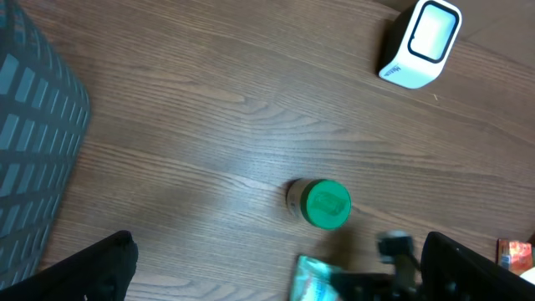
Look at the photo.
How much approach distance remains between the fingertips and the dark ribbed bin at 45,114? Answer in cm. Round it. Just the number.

17

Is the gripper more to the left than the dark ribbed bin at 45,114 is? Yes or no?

No

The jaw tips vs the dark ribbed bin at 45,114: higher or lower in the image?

Lower

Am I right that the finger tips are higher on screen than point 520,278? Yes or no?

Yes

